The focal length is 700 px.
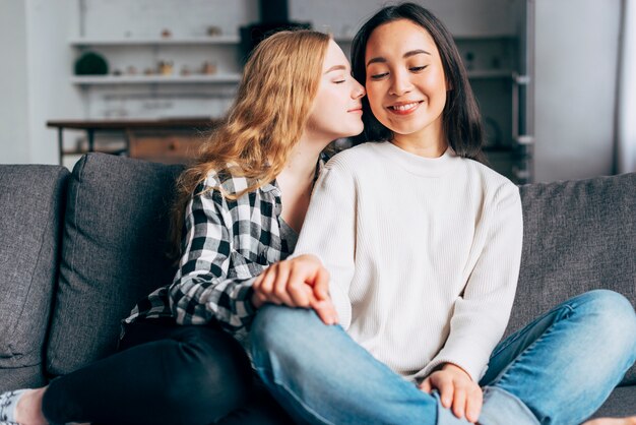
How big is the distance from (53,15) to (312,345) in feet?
17.3

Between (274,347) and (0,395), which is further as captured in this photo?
(0,395)

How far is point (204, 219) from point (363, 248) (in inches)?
12.4

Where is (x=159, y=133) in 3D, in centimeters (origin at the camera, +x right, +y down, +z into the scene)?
(-107, -53, 471)

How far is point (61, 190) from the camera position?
1.61 meters

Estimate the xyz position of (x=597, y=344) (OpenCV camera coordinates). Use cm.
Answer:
(47, 22, 117)

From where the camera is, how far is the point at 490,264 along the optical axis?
138cm

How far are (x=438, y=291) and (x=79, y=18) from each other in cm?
556

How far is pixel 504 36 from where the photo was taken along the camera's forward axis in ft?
19.2

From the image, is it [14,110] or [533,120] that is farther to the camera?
[14,110]

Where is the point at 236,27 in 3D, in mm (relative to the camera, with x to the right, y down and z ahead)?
(-711, -1603, 6090)

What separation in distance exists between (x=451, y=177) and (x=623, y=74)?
218 cm

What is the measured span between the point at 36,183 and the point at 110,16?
16.3 feet

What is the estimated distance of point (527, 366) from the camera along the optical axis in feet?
3.82

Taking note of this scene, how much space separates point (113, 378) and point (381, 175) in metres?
0.67

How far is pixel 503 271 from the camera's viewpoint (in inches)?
54.0

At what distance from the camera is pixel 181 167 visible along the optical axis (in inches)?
63.8

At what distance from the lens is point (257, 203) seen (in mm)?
1430

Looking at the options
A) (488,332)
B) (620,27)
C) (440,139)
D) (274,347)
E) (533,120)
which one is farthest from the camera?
(533,120)

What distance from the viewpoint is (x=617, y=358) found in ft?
3.89

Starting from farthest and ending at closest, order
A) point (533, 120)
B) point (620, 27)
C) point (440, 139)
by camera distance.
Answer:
1. point (533, 120)
2. point (620, 27)
3. point (440, 139)

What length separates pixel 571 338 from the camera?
117 cm
